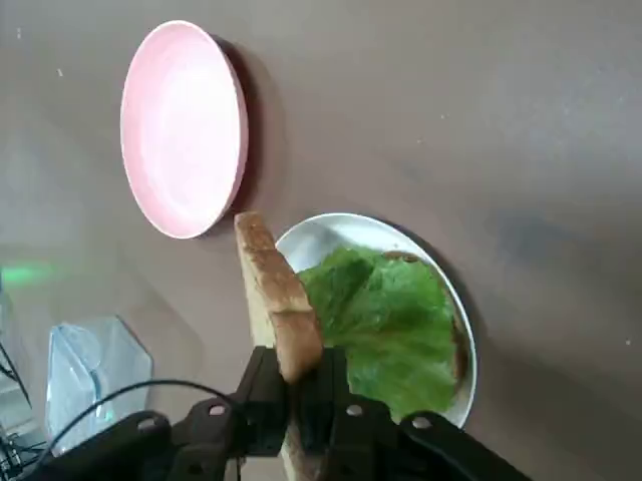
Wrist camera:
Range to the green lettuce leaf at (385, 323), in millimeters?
Along the camera's viewing axis, the green lettuce leaf at (385, 323) is 234 millimeters out.
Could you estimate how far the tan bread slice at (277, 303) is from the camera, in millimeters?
In this image, the depth of the tan bread slice at (277, 303) is roughly 139 millimeters.
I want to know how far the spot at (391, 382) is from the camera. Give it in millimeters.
The spot at (391, 382) lies at roughly 226 millimeters from the camera.
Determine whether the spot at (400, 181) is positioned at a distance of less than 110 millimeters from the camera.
no
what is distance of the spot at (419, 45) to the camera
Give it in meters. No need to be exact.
Relative to the camera, the spot at (419, 45) sits at a depth of 0.24 meters.
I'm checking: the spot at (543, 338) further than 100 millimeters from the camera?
yes
